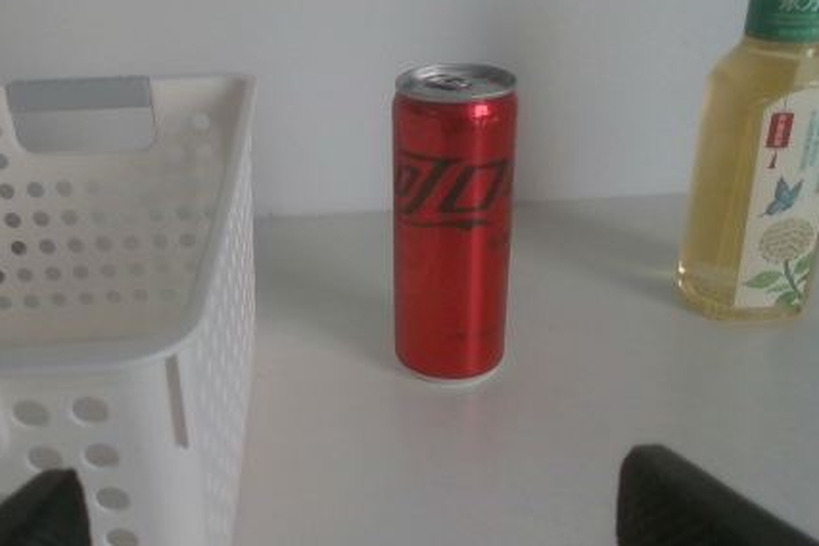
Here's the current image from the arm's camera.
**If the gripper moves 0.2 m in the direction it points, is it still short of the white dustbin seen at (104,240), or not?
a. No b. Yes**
b

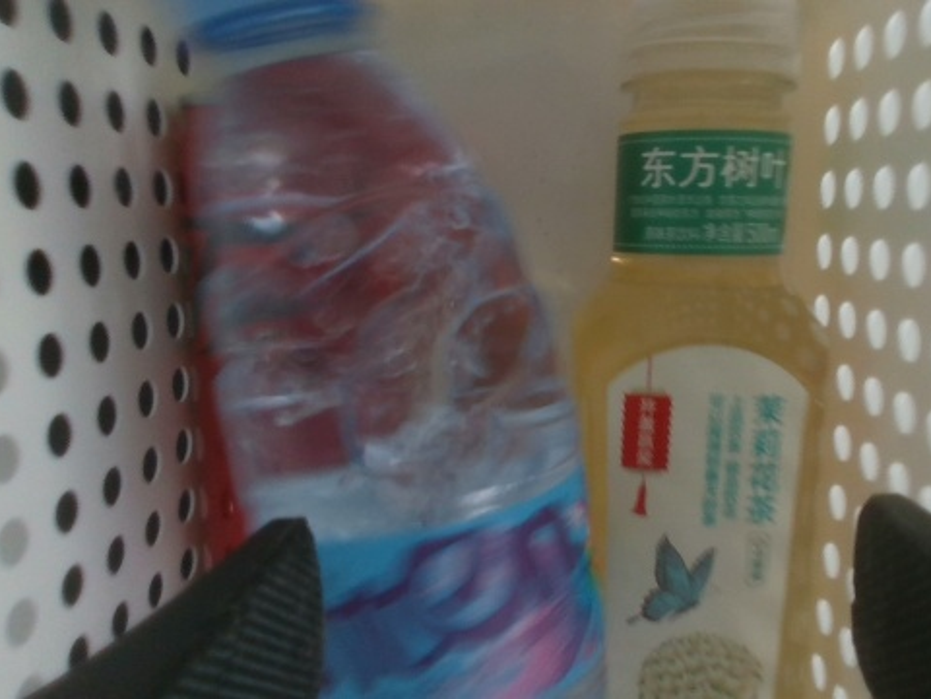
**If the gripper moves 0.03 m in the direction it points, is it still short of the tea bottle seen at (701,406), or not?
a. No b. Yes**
b

